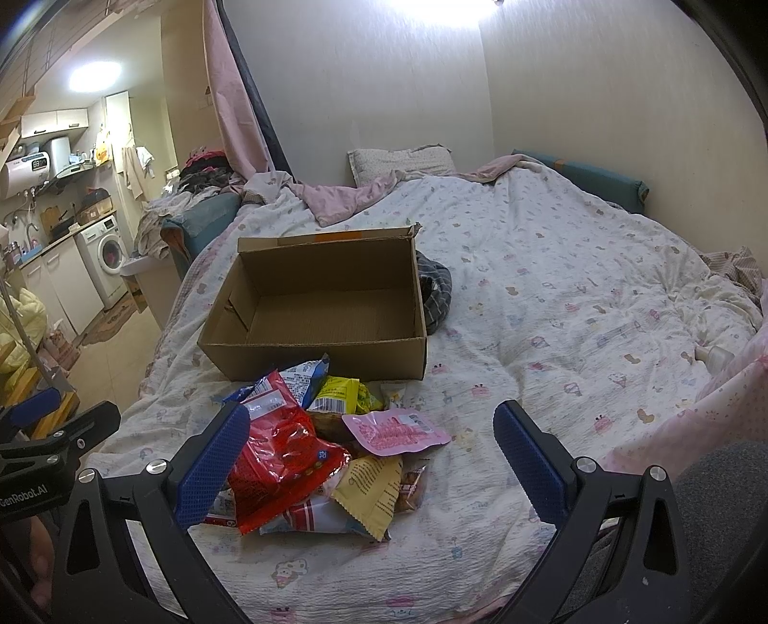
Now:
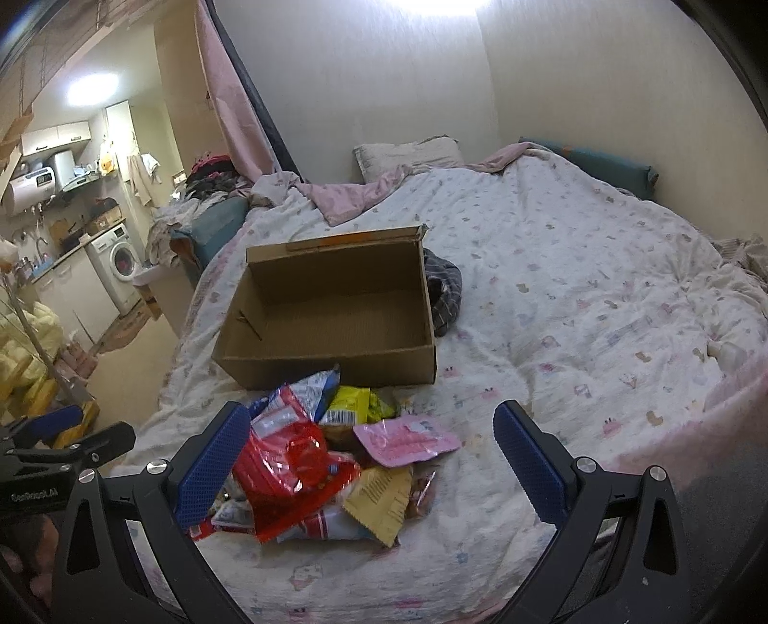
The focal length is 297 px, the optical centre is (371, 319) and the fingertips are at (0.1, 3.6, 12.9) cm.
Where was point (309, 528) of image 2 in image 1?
[294, 519]
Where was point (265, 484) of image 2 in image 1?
[249, 470]
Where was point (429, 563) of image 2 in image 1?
[421, 558]
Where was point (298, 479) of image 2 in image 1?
[284, 466]
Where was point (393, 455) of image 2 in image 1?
[383, 445]
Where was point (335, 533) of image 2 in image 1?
[321, 525]
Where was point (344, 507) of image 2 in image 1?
[333, 496]
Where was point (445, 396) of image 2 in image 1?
[434, 391]
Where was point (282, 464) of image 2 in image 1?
[267, 450]
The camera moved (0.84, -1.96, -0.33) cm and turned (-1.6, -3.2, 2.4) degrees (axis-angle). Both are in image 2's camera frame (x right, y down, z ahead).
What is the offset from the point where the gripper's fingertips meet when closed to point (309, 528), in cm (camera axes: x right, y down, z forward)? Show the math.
Same point in image 1: (294, 519)
Lens distortion: too large to triangulate
Depth by eye ≈ 18.5 cm
Right of the camera ≈ -4.9 cm
Down from the camera ≈ 16.2 cm
From the fingertips = (right, down, depth) − fingertips = (-4.9, 16.2, 18.5) − (0.1, 3.6, 12.9) = (-5.0, 12.6, 5.6) cm
Is that point where the fingertips would close? no
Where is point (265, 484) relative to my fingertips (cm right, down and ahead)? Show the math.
Same point in image 1: (249, 470)
Lens distortion: too large to triangulate
Depth by eye ≈ 18.5 cm
Right of the camera ≈ -7.9 cm
Down from the camera ≈ 12.2 cm
From the fingertips = (right, down, depth) − fingertips = (-7.9, 12.2, 18.5) − (0.1, 3.6, 12.9) = (-8.0, 8.6, 5.6) cm
Is that point where the fingertips would close? no
